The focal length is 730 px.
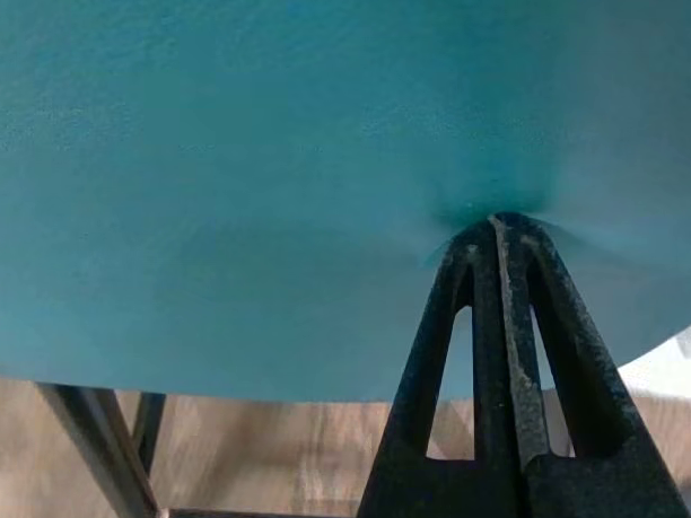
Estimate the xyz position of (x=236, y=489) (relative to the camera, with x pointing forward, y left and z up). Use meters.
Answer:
(0.825, 0.117, -0.254)

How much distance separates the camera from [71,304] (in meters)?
0.192

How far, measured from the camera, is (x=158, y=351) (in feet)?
0.704

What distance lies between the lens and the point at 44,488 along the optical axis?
84.9cm

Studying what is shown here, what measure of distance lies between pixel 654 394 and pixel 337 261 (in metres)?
0.776

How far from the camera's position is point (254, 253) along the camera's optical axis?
0.166 m

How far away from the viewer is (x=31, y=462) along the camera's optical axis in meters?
0.866

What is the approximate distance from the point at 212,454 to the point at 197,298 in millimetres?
705

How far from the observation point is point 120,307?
19.3 cm

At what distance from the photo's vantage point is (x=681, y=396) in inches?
32.60

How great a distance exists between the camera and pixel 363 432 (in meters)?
0.839

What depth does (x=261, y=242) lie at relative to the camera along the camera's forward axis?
0.530ft

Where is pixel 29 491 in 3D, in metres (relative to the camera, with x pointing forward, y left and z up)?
(0.849, 0.342, -0.256)

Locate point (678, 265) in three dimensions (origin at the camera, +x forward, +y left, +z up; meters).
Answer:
(0.176, -0.084, -0.002)
